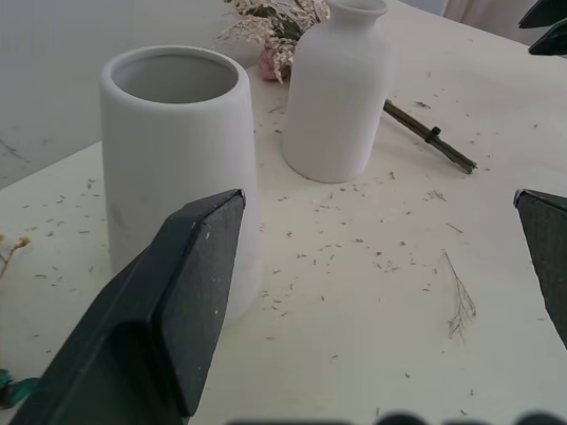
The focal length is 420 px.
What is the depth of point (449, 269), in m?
0.30
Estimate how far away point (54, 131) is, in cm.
34.1
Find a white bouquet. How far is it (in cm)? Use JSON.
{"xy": [275, 14], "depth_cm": 43.2}
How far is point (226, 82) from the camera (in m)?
0.19
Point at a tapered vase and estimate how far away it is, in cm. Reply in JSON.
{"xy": [180, 162], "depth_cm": 17.2}
